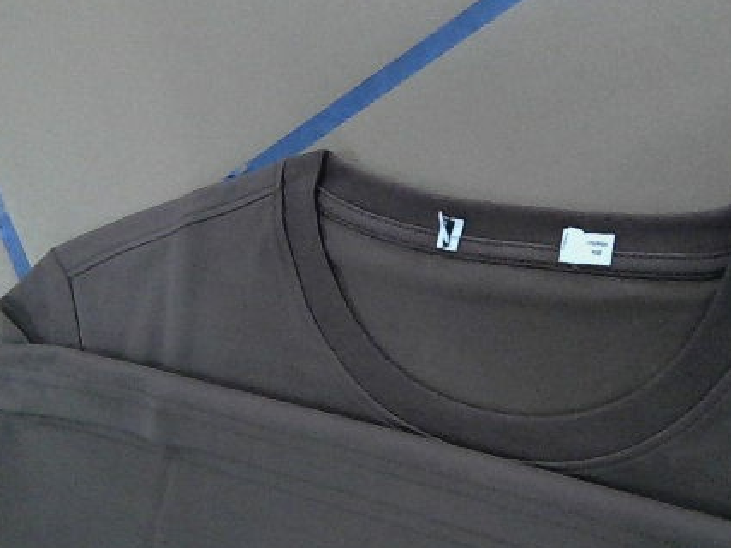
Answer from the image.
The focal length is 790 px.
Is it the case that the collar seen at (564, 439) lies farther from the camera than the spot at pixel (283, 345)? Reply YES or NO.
NO

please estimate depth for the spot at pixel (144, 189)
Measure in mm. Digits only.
378

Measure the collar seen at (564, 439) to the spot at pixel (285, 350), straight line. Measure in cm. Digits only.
12.4

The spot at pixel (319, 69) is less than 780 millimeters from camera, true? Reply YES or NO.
YES

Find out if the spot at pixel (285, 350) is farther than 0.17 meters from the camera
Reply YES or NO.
YES

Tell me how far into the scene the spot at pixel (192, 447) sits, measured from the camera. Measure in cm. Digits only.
36.2

